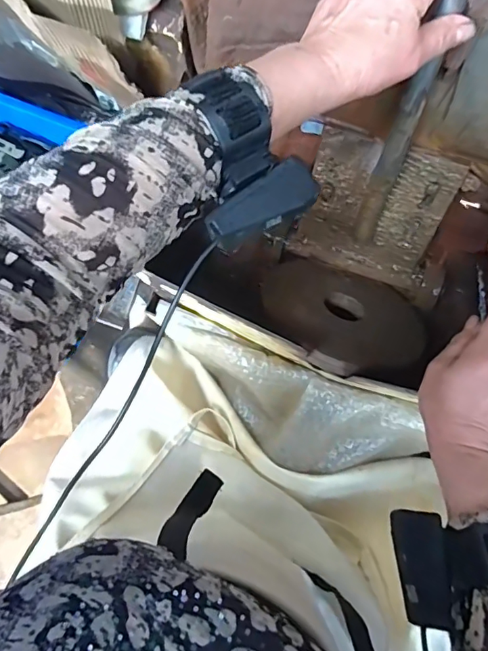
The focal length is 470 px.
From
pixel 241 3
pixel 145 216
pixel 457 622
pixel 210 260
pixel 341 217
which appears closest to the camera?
pixel 145 216

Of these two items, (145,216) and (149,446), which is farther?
(149,446)

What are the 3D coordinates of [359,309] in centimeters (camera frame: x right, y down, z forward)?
(13.7, -2.0, 55.7)

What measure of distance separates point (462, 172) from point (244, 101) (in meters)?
0.301

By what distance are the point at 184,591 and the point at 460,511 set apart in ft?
0.713

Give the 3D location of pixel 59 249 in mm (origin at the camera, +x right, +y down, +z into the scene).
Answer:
(-87, -36, 221)

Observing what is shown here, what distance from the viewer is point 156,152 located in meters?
0.240

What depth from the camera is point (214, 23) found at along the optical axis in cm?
41.0

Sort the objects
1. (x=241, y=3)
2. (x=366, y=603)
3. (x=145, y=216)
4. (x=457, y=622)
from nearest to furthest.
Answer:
1. (x=145, y=216)
2. (x=457, y=622)
3. (x=241, y=3)
4. (x=366, y=603)

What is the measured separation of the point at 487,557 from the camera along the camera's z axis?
12.57 inches

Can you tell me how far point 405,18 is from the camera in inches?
11.38

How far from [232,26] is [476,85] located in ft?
0.709

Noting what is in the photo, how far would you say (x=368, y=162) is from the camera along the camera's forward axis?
1.617 feet

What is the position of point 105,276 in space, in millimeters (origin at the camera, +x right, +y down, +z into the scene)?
(-73, -27, 248)

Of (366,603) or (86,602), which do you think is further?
(366,603)

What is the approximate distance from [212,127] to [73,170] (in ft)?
0.264

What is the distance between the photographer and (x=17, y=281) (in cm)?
20.5

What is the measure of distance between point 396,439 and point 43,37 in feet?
1.937

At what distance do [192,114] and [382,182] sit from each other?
28.1 centimetres

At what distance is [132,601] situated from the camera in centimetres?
21.5

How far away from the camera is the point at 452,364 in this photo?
381 millimetres

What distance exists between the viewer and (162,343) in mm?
687

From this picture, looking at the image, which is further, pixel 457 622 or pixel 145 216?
pixel 457 622
